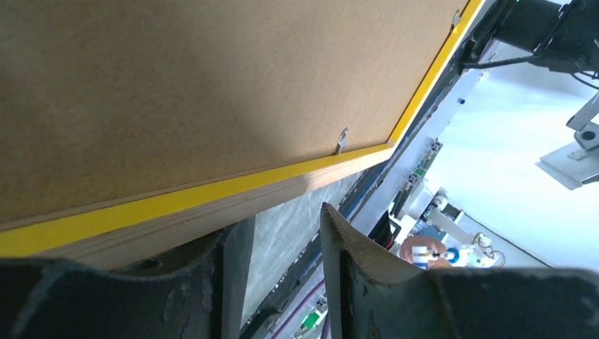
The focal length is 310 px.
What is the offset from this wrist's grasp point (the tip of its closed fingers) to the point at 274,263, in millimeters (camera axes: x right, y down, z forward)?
(-15, 61, 111)

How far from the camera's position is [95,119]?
6.6cm

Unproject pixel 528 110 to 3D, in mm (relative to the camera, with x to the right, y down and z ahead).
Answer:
(882, -234, 1159)

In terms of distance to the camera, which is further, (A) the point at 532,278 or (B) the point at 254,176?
(B) the point at 254,176

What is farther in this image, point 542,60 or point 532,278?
point 542,60

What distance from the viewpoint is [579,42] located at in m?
0.366

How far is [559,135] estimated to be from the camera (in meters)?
1.164

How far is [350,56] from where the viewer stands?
14.4 centimetres

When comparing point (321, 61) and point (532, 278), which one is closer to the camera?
point (532, 278)

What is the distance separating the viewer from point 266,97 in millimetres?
111

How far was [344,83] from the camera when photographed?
15.5cm

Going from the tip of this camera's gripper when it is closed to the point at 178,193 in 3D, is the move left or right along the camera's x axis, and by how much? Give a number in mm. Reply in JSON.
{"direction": "left", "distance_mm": 33}

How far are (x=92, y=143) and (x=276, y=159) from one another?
0.266 feet

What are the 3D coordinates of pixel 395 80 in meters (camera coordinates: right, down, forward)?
(0.069, -0.065, 0.218)

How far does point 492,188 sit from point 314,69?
2.101 meters

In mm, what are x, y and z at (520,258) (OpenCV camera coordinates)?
(1704, 670, 2312)

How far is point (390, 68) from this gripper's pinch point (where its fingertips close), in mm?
116

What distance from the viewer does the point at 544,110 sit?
3.640 feet

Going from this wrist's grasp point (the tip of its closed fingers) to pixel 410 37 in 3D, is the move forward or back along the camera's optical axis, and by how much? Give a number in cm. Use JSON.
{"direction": "forward", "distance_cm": 4.6}

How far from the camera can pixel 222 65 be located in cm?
8.6

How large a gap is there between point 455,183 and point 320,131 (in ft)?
7.354

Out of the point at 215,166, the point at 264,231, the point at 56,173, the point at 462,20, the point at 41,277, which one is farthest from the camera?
the point at 462,20

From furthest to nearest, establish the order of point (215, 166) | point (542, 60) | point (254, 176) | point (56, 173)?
point (542, 60), point (254, 176), point (215, 166), point (56, 173)

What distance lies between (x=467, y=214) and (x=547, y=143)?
1317mm

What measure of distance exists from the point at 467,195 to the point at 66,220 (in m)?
2.435

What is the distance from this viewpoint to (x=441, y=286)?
32mm

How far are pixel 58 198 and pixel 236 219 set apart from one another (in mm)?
60
